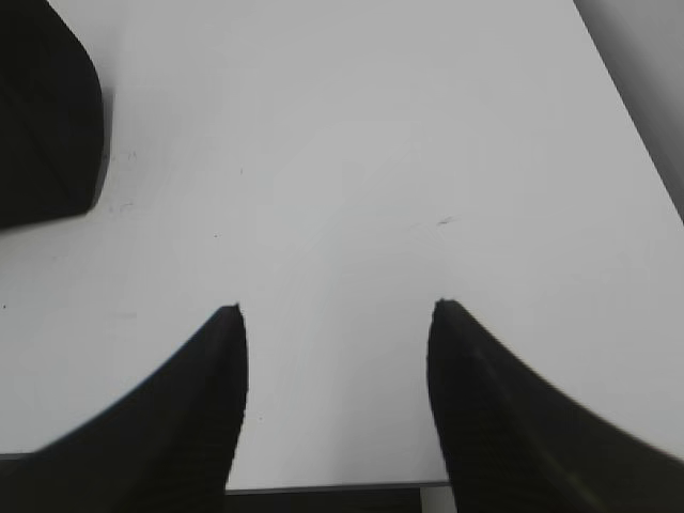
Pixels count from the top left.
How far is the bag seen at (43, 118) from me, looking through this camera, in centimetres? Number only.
35.7
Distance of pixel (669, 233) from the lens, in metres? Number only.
0.379
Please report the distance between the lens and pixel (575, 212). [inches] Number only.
15.4
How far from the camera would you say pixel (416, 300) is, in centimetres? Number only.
35.8
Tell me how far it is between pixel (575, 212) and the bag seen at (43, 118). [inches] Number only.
15.0
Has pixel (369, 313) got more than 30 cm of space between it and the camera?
Yep.
